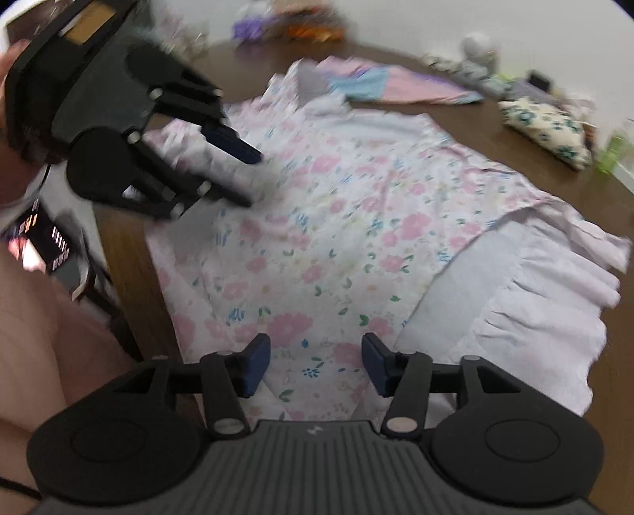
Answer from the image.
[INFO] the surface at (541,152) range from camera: 33.3 centimeters
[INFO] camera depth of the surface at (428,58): 56.7 centimeters
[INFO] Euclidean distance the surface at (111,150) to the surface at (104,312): 67.1 centimeters
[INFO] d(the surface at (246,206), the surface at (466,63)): 63.9 centimeters
